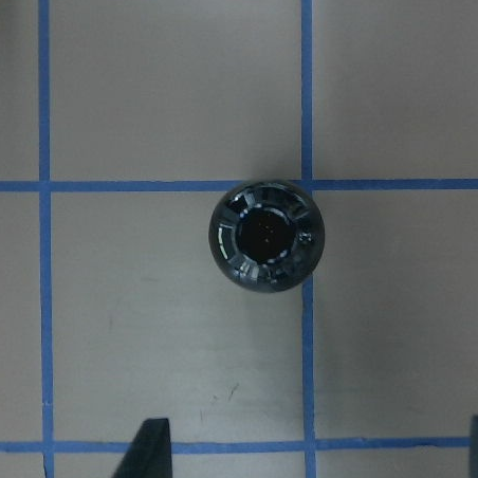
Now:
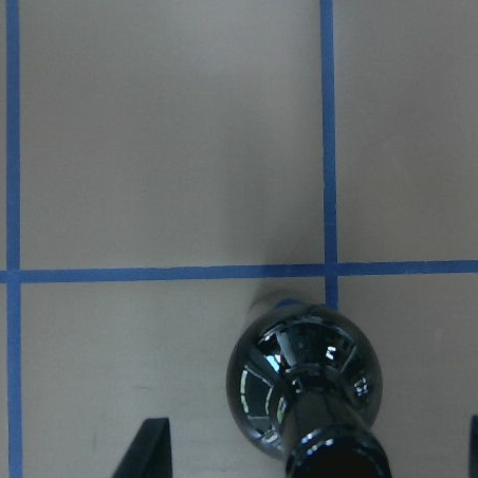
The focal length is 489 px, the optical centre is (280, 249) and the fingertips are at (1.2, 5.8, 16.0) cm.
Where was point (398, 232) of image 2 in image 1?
[364, 154]
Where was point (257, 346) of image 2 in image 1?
[229, 206]
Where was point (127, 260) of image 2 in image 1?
[137, 174]
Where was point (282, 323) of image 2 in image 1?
[250, 187]
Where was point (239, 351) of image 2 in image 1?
[215, 215]
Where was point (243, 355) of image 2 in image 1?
[218, 216]
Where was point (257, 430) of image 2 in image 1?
[235, 269]
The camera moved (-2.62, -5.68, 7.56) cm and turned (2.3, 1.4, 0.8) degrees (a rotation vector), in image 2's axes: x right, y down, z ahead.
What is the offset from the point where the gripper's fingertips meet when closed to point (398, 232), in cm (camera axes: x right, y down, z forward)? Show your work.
In image 1: (364, 154)
Lens distortion: small
Without the rotation = (364, 154) rotated by (-2.3, -1.4, -0.8) degrees = (350, 173)
Parallax in y = 173 - 232 = -59 px
Pixels from centre = 173 - 249 = -76 px
Depth = (focal length * move down - pixels from centre * move ahead) / parallax = (489 * (-5.68) - (-76) * 7.56) / (-59) = (-2777.52 - (-574.56)) / (-59) = -2202.96 / (-59) = 37.3 cm
Right of the camera = (x - centre x) * depth / focal length = (398 - 280) * 37.3 / 489 = 9.0 cm
Down from the camera = (y - centre y) * depth / focal length = (232 - 249) * 37.3 / 489 = -1.3 cm
Offset = (right, down, depth) - fingertips = (9.0, -1.3, 37.3) - (1.2, 5.8, 16.0) = (7.8, -7.1, 21.3) cm
Would closing now pinch that exact spot? no
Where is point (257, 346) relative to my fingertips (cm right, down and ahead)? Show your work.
In image 1: (229, 206)
Lens distortion: small
Without the rotation = (229, 206) rotated by (-2.3, -1.4, -0.8) degrees = (217, 226)
Parallax in y = 226 - 346 = -120 px
Pixels from centre = 226 - 249 = -23 px
Depth = (focal length * move down - pixels from centre * move ahead) / parallax = (489 * (-5.68) - (-23) * 7.56) / (-120) = (-2777.52 - (-173.88)) / (-120) = -2603.64 / (-120) = 21.7 cm
Right of the camera = (x - centre x) * depth / focal length = (257 - 280) * 21.7 / 489 = -1.0 cm
Down from the camera = (y - centre y) * depth / focal length = (346 - 249) * 21.7 / 489 = 4.3 cm
Offset = (right, down, depth) - fingertips = (-1.0, 4.3, 21.7) - (1.2, 5.8, 16.0) = (-2.2, -1.5, 5.7) cm
Would closing now pinch that exact spot? no
